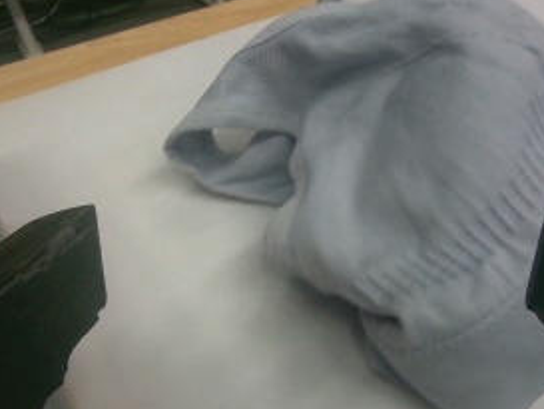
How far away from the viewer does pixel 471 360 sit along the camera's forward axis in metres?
0.158

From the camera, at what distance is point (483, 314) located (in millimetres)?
153

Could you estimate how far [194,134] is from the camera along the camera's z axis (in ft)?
0.835

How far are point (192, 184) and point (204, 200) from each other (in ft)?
0.053

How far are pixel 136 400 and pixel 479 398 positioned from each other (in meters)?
0.141

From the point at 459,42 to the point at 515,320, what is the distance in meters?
0.114

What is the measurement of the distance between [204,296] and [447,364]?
11.9 cm

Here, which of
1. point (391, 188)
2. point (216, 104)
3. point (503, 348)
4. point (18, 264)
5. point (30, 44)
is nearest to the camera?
point (18, 264)

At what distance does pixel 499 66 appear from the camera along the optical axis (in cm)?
17.2

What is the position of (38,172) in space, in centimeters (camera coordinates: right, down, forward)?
(-15.2, -2.1, 28.1)

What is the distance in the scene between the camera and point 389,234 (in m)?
0.176

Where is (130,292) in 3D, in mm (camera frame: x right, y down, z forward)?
(-73, 45, 223)

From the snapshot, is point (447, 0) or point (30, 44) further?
point (30, 44)

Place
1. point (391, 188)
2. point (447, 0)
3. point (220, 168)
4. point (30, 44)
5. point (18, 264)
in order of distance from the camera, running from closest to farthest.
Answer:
point (18, 264) → point (391, 188) → point (447, 0) → point (220, 168) → point (30, 44)

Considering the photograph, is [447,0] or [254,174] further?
[254,174]

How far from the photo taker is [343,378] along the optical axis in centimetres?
19.5

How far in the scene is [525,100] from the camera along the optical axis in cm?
16.9

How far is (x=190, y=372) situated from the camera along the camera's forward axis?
19.6cm

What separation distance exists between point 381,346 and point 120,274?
0.138 m

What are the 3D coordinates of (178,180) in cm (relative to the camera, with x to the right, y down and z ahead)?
(-6.0, -1.5, 27.9)

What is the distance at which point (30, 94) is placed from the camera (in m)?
0.340

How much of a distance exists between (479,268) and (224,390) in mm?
118

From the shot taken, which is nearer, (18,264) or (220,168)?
(18,264)
